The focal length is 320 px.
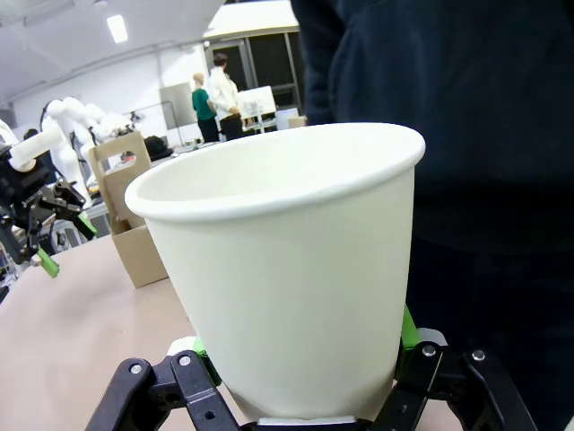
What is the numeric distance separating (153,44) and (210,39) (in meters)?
1.09

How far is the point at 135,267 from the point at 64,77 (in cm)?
645.0

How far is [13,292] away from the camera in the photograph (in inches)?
20.76

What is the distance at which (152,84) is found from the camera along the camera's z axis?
17.751 feet

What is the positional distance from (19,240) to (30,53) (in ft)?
14.43

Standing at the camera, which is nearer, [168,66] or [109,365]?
[109,365]

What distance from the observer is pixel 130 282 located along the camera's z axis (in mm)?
487

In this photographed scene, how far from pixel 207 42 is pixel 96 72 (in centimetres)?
222.3

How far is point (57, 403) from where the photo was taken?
9.64 inches

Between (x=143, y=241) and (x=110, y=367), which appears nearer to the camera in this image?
(x=110, y=367)

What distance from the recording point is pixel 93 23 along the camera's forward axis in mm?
2912

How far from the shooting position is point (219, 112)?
162.29 inches

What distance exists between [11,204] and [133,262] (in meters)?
0.21

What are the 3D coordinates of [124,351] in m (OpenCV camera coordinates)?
(-0.188, 0.150, 0.323)

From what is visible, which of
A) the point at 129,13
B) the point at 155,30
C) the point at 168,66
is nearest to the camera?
the point at 129,13

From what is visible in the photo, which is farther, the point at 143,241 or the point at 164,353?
the point at 143,241

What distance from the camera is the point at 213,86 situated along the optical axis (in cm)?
389.6

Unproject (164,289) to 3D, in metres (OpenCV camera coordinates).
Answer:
(-0.179, 0.099, 0.447)

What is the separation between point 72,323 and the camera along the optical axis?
15.35 inches

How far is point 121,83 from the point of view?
518.6cm

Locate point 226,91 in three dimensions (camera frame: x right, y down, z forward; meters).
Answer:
(-0.789, -1.685, 3.944)

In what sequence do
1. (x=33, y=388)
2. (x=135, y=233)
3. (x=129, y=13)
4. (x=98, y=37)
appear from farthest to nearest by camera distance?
(x=98, y=37), (x=129, y=13), (x=135, y=233), (x=33, y=388)
